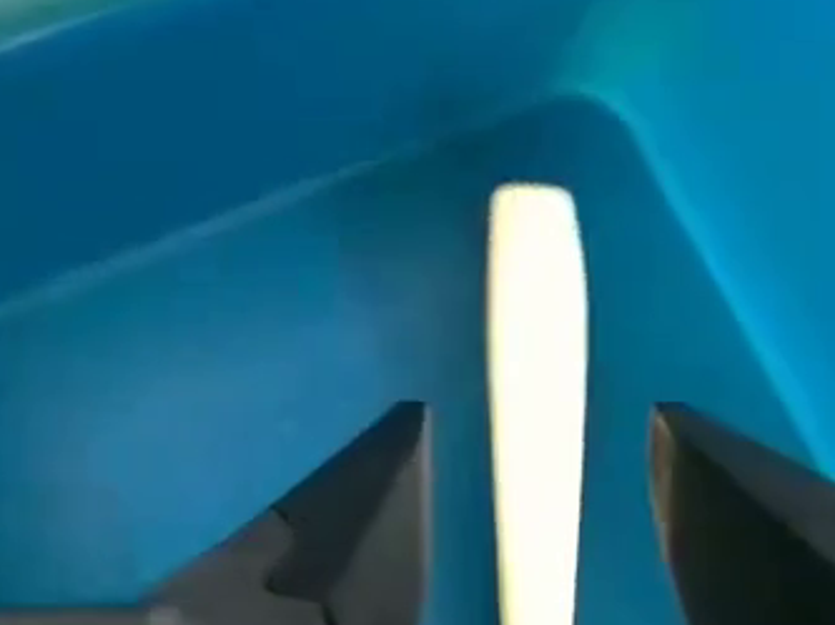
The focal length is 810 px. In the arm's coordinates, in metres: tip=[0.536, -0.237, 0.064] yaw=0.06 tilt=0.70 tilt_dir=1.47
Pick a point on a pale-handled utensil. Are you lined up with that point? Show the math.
Pale-handled utensil: at (535, 345)
Where the gripper would land if lowered straight down: (507, 460)
Error right in the picture ~ 0.005 m
Error up in the picture ~ 0.020 m
Picture right, in the arm's axes = (cos(yaw), sin(yaw)) = (cos(0.06), sin(0.06)) = (0.998, 0.060)
Picture up, in the arm's axes = (-sin(yaw), cos(yaw)) = (-0.060, 0.998)
Move = error right * picture right + error up * picture up = 0.005 * (0.998, 0.060) + 0.020 * (-0.060, 0.998) = (0.004, 0.020) m
Target = tip + move = (0.536, -0.237) + (0.004, 0.020) = (0.540, -0.217) m
Distance to move = sqrt(0.004**2 + 0.020**2) = 0.02040 m
Lined up (within 0.02 m)? 0.02040 >= 0.02, so no
